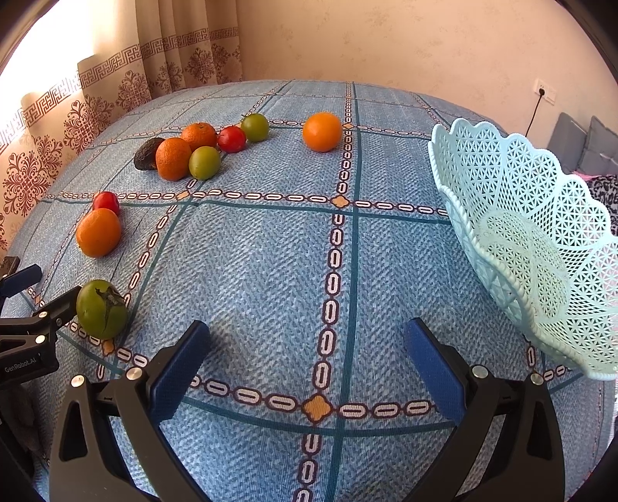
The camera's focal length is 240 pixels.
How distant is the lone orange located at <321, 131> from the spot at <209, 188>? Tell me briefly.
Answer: Estimated: 10.5 centimetres.
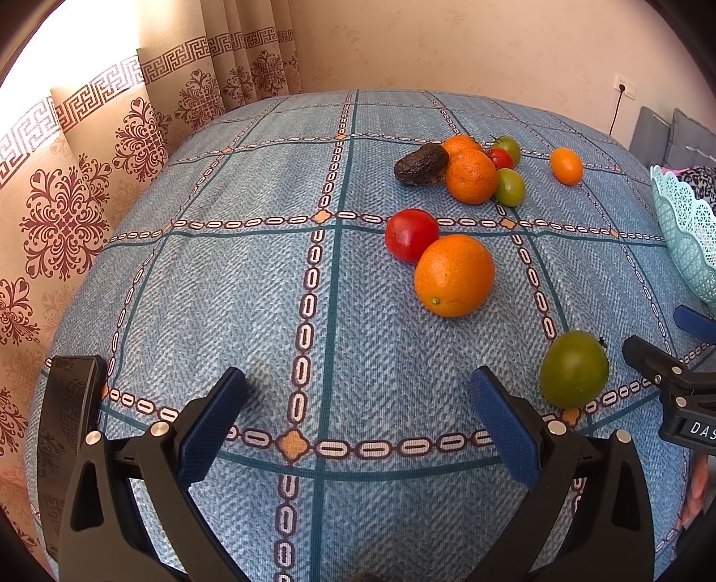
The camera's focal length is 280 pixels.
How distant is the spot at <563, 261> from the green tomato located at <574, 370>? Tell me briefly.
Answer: Estimated: 9.3 centimetres.
